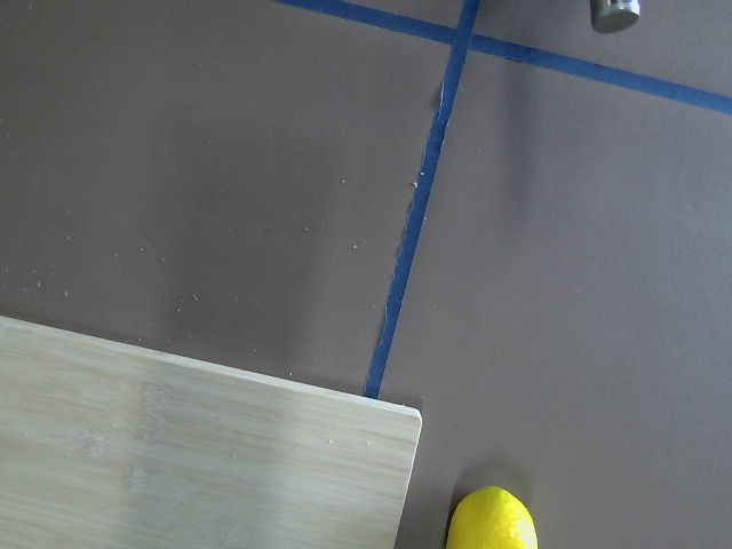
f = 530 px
- Along the viewing direction, how far away is point 129,214?
[A] 35.0 cm
[B] 19.4 cm
- A
- How distant is point 411,404 from point 456,523?
[A] 2.9 cm
[B] 1.7 cm
[C] 4.8 cm
[D] 7.9 cm
- D
- Say the depth of point 627,461.
[A] 18.7 cm
[B] 35.5 cm
- B
- How far away does point 492,150 sit from the point where this was shot?
[A] 23.3 cm
[B] 34.1 cm
- B
- From the viewpoint of this shot, is point 539,175 under 20 cm away?
[A] Yes
[B] No
- B
- What's the distance to point 456,523 from the camera position?
[A] 13.4 cm
[B] 33.7 cm
[C] 21.2 cm
[D] 8.4 cm
- B
- Distance of point 411,404 from the lens?
[A] 35.5 cm
[B] 7.5 cm
[C] 12.6 cm
[D] 21.1 cm
- A
